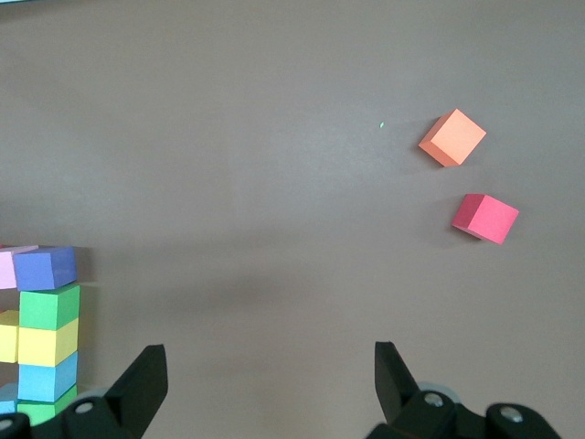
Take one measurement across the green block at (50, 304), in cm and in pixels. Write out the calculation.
Real size ~ 6.3 cm
Edge pixels: (50, 290), (50, 329)
Size in the image = 329 - 290 = 39 px
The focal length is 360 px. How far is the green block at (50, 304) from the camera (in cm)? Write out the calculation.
Distance from the camera = focal length * real size / size in the image = 360 * 6.3 / 39 = 58.2 cm
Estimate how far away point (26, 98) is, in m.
0.590
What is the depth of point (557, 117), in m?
0.587
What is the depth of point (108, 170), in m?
0.601
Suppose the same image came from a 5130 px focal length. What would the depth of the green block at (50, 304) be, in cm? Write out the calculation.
Distance from the camera = focal length * real size / size in the image = 5130 * 6.3 / 39 = 828.7 cm
